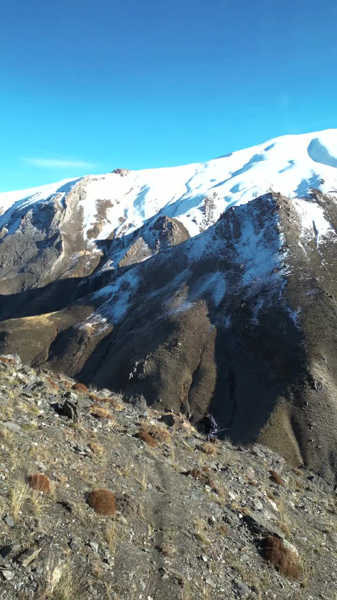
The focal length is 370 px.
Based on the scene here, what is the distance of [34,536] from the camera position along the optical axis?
9703 millimetres

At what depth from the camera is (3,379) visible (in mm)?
21297

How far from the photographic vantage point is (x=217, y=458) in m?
24.1

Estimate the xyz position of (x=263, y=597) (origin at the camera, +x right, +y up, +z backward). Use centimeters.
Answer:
(312, -975, -1209)

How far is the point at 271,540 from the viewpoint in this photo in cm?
1521

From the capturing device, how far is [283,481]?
2639cm

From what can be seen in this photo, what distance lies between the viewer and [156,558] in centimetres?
1148

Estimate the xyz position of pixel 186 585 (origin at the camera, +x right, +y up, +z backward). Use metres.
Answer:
(0.54, -8.38, -10.85)

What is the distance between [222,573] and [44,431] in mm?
8615

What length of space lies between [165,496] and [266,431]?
59953 mm

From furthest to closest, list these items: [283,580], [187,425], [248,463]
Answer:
[187,425]
[248,463]
[283,580]

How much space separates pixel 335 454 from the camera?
65.4 m

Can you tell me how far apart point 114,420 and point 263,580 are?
1175 centimetres

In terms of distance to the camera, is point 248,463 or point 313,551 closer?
point 313,551

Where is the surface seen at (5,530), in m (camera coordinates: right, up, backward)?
(-4.17, -5.89, -9.43)

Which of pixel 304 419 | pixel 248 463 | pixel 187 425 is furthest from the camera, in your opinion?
pixel 304 419

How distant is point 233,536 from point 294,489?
1303cm

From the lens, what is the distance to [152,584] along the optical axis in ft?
33.9

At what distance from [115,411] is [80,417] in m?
5.56

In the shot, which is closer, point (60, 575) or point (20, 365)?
point (60, 575)

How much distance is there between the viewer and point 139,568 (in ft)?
34.9

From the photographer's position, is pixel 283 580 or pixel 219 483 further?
pixel 219 483

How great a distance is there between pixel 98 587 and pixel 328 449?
6736 cm
